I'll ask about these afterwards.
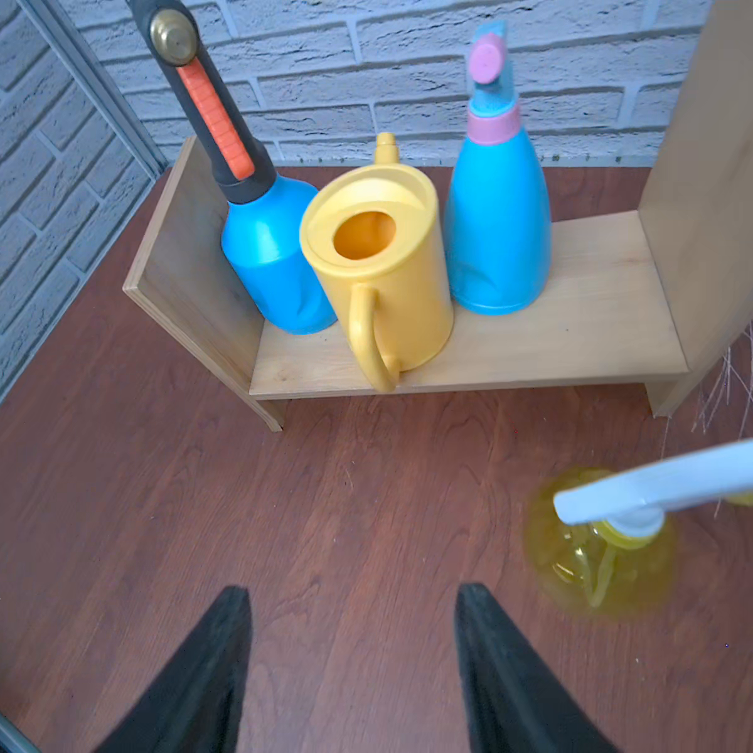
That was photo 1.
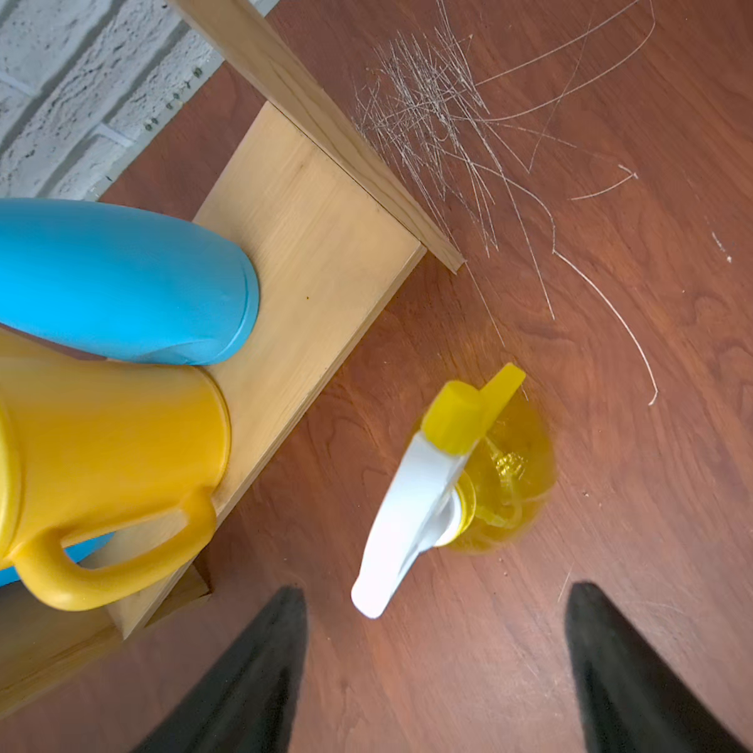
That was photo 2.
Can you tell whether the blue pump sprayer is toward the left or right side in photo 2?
left
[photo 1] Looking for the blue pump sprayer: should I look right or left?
right
